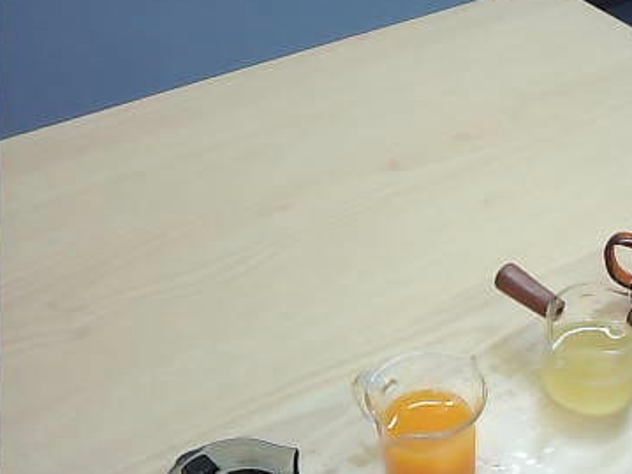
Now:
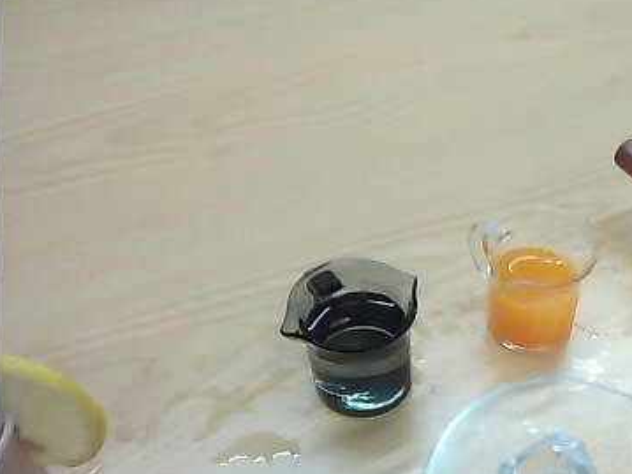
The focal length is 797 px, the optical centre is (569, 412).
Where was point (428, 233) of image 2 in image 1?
[313, 386]
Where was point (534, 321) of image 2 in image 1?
[432, 469]
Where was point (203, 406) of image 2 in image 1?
out of view
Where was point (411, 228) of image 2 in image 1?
[294, 383]
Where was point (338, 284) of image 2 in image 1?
[214, 467]
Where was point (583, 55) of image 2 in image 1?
[453, 179]
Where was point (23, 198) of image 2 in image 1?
out of view
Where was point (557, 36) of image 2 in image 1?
[424, 163]
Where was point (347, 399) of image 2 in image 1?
out of view
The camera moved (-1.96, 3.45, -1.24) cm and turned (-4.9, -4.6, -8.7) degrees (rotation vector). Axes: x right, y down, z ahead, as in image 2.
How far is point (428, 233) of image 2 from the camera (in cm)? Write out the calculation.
Same point in image 1: (313, 386)
Lens distortion: small
Corrected for the turn = (313, 386) rotated by (4.9, 4.6, 8.7) degrees = (392, 286)
Parallax in y = 286 - 233 = 53 px
Pixels from centre = 286 - 412 = -126 px
Depth = (focal length * move down - pixels from centre * move ahead) / parallax = (797 * 3.45 - (-126) * (-1.24)) / 53 = (2749.65 - 156.24) / 53 = 2593.41 / 53 = 48.9 cm
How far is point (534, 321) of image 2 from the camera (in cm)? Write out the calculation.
Same point in image 1: (432, 469)
Lens distortion: small
Corrected for the turn = (432, 469) rotated by (4.9, 4.6, 8.7) degrees = (495, 384)
Parallax in y = 384 - 321 = 63 px
Pixels from centre = 384 - 412 = -28 px
Depth = (focal length * move down - pixels from centre * move ahead) / parallax = (797 * 3.45 - (-28) * (-1.24)) / 63 = (2749.65 - 34.72) / 63 = 2714.93 / 63 = 43.1 cm
